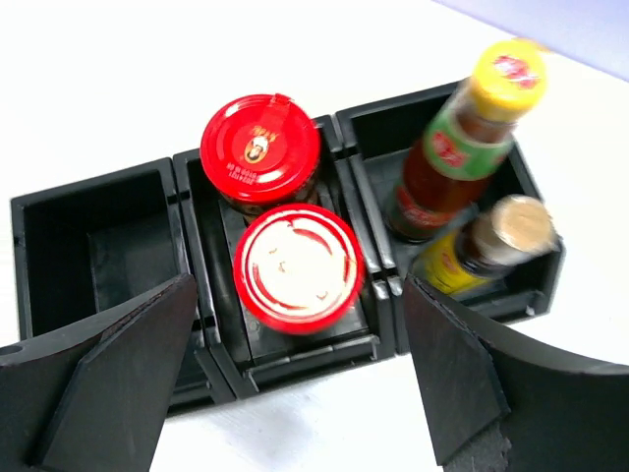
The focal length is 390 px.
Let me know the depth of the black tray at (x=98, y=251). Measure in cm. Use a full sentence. In this image, the depth of the black tray at (x=98, y=251) is roughly 34.0 cm.
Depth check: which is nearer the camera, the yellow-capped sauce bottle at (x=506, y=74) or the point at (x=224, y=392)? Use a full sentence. Between the point at (x=224, y=392) and the yellow-capped sauce bottle at (x=506, y=74), the nearer to the camera turns out to be the yellow-capped sauce bottle at (x=506, y=74).
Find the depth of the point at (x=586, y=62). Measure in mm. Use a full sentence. The distance from the camera to the point at (x=586, y=62) is 367 mm.
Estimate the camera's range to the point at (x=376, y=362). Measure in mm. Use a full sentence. The estimated depth of the point at (x=376, y=362) from the camera is 286 mm.
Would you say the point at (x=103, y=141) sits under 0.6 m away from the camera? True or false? True
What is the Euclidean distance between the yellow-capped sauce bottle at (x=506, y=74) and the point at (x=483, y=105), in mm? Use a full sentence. Going straight from the yellow-capped sauce bottle at (x=506, y=74) to the point at (x=483, y=105) covers 14 mm.
